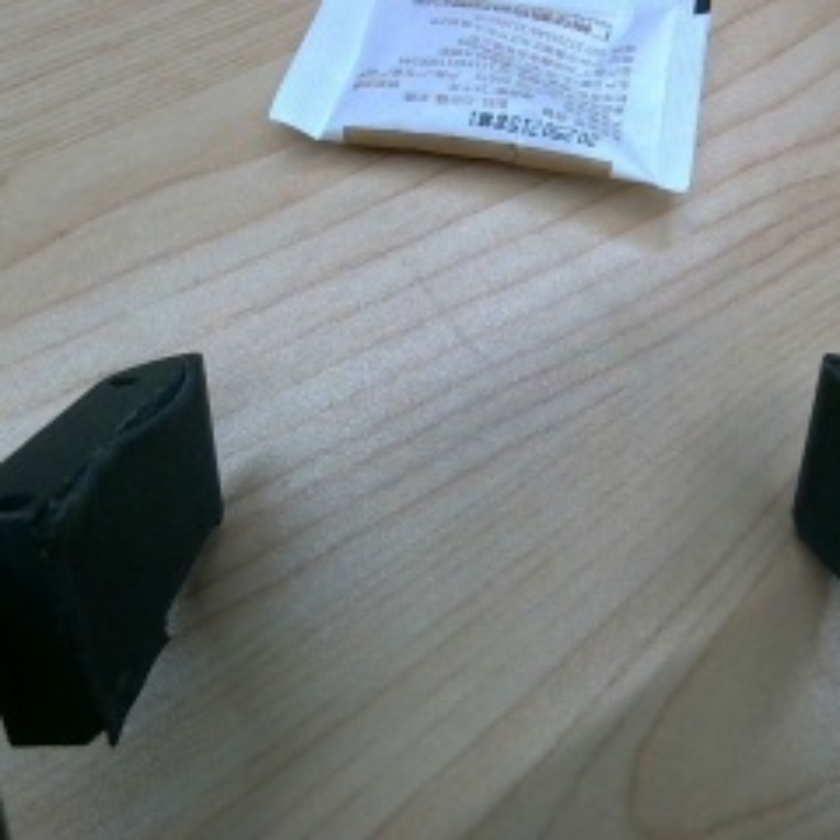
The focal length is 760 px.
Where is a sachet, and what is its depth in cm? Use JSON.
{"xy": [505, 82], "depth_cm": 12.5}
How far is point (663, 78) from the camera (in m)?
0.130
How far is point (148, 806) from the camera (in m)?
0.088
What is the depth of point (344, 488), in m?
0.104
